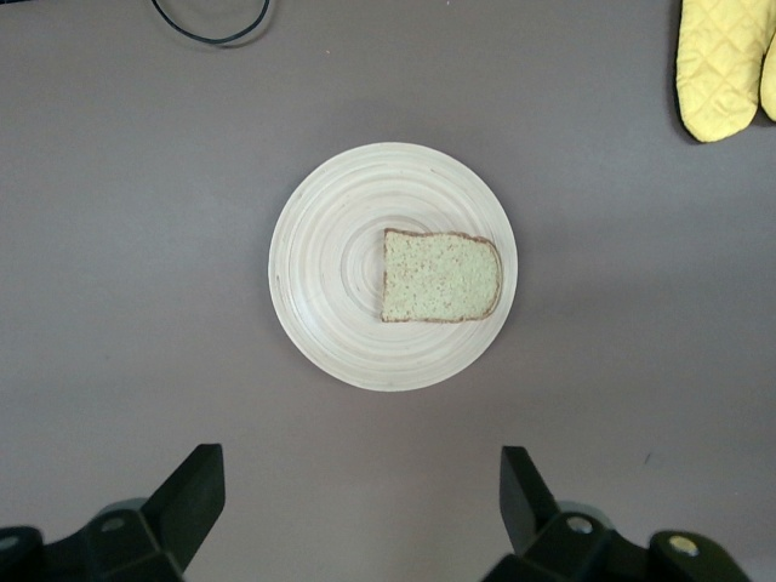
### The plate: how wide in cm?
30.4cm

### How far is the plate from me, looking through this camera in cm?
57.3cm

